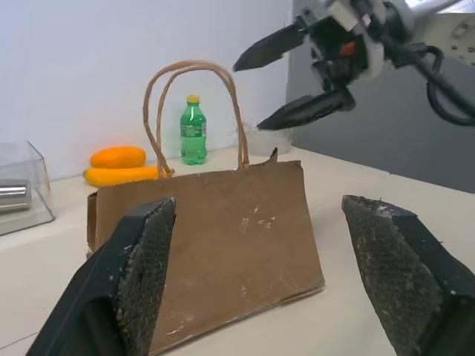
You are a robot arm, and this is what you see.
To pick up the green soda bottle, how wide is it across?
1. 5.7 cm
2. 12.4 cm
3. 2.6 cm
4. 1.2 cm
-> 1
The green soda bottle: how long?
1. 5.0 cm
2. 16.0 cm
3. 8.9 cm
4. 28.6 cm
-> 2
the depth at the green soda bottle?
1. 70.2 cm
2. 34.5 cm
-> 1
